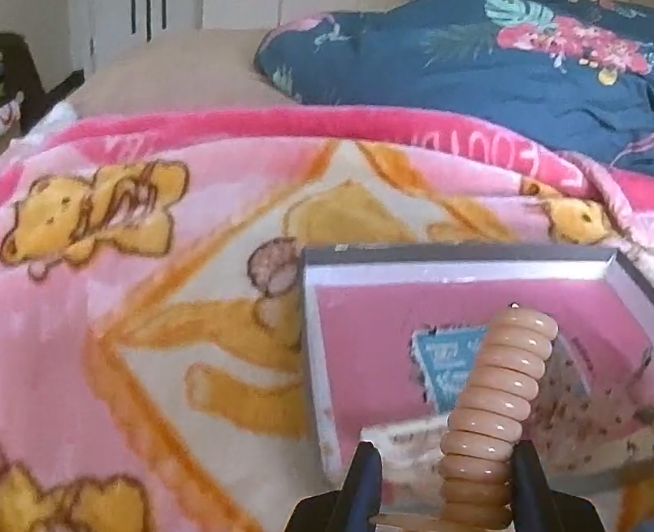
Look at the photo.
- distance from camera to the pink fleece blanket @ (37, 390)? Answer in cm. Format: JSON
- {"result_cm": 31.6}
- What depth would a depth sensor at the camera report for the dark blue floral duvet @ (564, 72)? Answer in cm. Format: JSON
- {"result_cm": 57.7}
- Depth to pixel (616, 186), please. Answer in cm. Format: JSON
- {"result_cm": 52.9}
- I'd like the distance from the camera to pixel (590, 307). Answer in cm. Format: JSON
- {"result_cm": 40.7}
